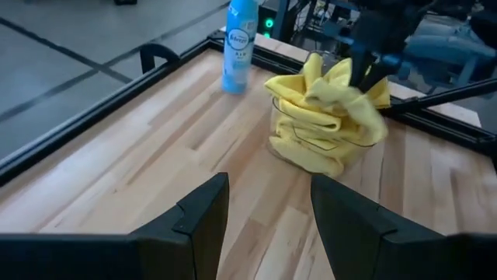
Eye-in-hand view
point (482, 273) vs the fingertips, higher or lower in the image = lower
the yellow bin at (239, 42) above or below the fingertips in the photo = above
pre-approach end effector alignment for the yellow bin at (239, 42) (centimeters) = 3 left / 7 up
